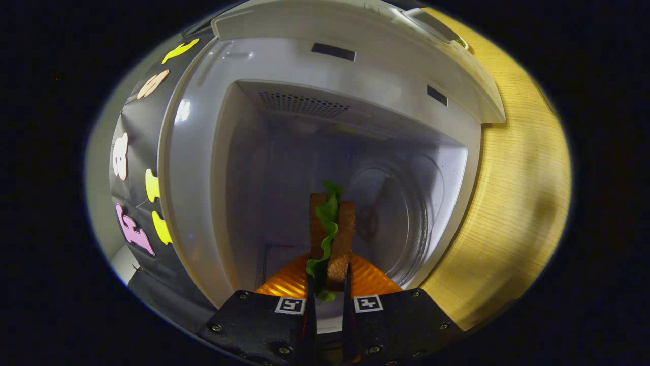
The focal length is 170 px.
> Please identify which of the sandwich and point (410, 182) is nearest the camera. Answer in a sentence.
Comparing how far the sandwich and point (410, 182) are from the camera, the nearer is the sandwich.
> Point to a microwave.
(203, 167)
